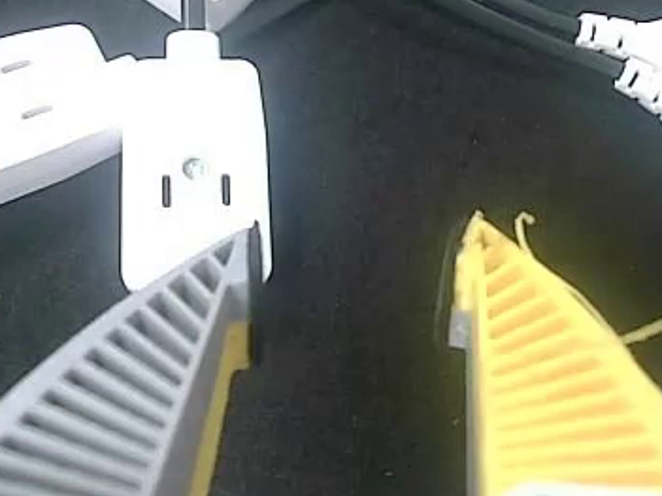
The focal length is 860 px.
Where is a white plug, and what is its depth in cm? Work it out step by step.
Position in the image: (197, 163)
Edge pixels: (123, 160), (266, 160)
Apparent size = 266 - 123 = 143 px
Physical size ≈ 2.9 cm
Distance from the camera = focal length * physical size / apparent size = 860 * 2.9 / 143 = 17.4 cm
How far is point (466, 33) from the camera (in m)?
0.22
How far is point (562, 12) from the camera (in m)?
0.23
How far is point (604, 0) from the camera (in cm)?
23.3
